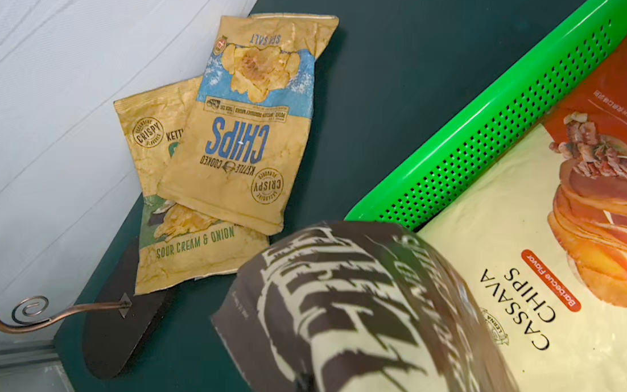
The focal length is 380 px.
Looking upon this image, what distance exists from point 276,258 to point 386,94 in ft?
1.185

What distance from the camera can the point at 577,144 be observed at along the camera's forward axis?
0.289m

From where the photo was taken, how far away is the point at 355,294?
0.115 m

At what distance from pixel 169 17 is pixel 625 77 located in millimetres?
512

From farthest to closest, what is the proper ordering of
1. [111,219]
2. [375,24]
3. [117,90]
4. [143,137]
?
[111,219] → [143,137] → [117,90] → [375,24]

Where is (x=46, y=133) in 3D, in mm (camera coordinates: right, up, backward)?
(-326, 72, -475)

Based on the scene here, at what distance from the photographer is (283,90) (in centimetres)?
48.7

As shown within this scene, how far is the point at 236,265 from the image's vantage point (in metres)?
0.490

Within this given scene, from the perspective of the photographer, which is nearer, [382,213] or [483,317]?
[483,317]

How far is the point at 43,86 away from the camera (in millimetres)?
447

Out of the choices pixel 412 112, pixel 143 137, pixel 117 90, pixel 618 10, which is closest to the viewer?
pixel 618 10

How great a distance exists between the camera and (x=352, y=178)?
45.4 centimetres

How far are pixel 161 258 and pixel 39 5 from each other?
0.307 m

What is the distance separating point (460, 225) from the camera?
32.1 cm

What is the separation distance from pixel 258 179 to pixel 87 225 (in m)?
0.283

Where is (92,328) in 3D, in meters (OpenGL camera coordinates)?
(-0.336, -0.188, -0.598)

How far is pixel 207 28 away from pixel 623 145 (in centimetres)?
52.0

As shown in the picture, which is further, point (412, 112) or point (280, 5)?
point (280, 5)

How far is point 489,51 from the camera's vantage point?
1.310 feet

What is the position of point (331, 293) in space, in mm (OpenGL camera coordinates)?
(5, -26, -111)

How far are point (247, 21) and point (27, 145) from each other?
0.311 meters

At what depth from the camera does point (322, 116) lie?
19.25 inches

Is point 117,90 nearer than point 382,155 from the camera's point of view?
No
